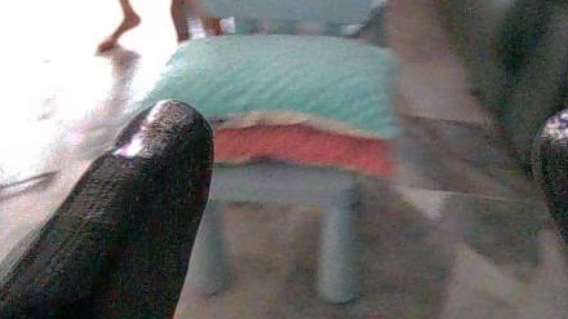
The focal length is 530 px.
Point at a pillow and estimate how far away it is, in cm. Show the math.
Position in the image: (327, 84)
Endpoints: (163, 73), (391, 90)
Size in the image = sqrt((391 - 163)^2 + (90 - 73)^2) = 229 px
True size ≈ 38.3 cm
Depth = focal length * true size / size in the image = 530 * 38.3 / 229 = 88.6 cm
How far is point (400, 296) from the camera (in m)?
1.052
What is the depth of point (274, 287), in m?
1.060
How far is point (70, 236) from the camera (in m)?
0.064
